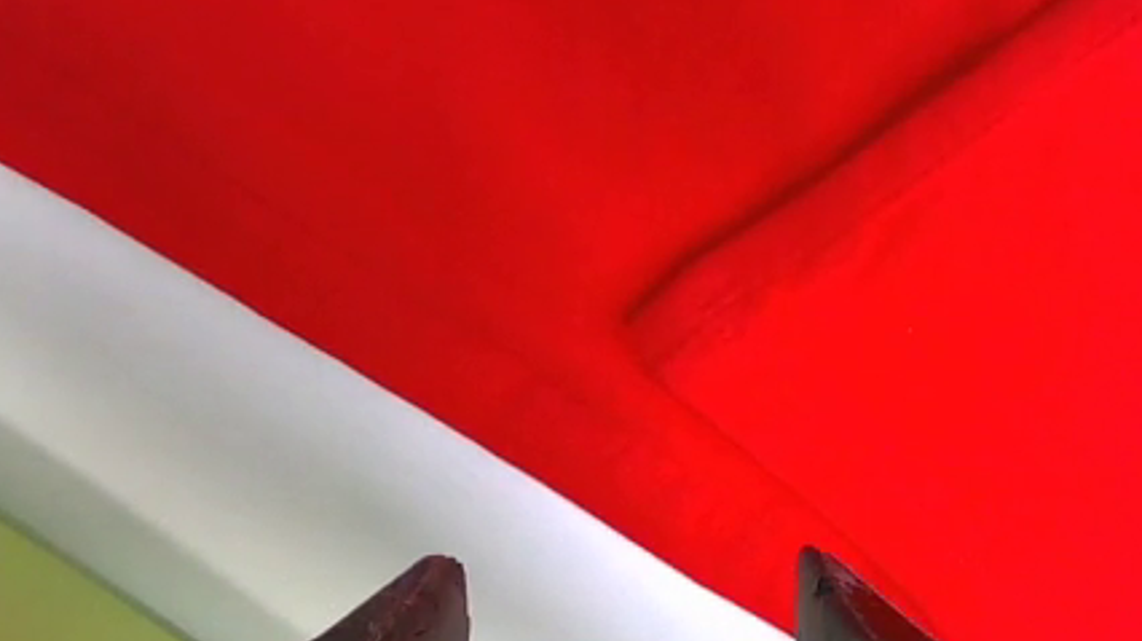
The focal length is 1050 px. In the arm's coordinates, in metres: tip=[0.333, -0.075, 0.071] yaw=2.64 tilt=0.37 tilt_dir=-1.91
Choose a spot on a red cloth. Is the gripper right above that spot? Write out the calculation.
Red cloth: at (995, 148)
Spot straight below the gripper: (647, 411)
Gap right in the image ≈ 0.055 m
Gap up in the image ≈ 0.049 m
Image right, in the arm's axes = (cos(yaw), sin(yaw)) = (cos(2.64), sin(2.64)) = (-0.877, 0.481)
Image up, in the arm's axes = (-sin(yaw), cos(yaw)) = (-0.481, -0.877)
Move = gap right × image right + gap up × image up = 0.055 × (-0.877, 0.481) + 0.049 × (-0.481, -0.877) = (-0.072, -0.017) m
Goal = tip + move = (0.333, -0.075) + (-0.072, -0.017) = (0.261, -0.092) m
Length of the move = √((-0.072)² + (-0.017)²) = 0.074 m
Lined up (within 0.02 m)? 0.074 ≥ 0.02, so no
